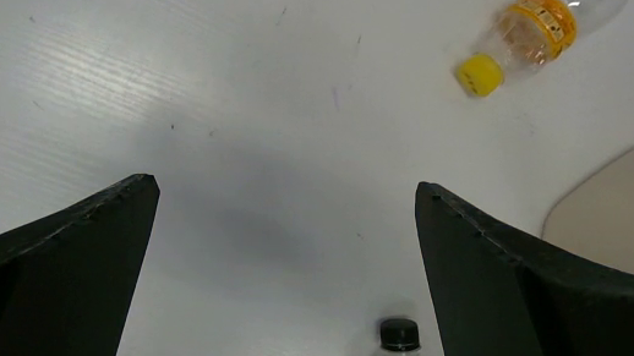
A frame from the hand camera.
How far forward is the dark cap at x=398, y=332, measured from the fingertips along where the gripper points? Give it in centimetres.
3.5
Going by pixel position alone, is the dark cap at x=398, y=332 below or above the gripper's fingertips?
below
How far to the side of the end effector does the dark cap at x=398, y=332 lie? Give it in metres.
right 0.079
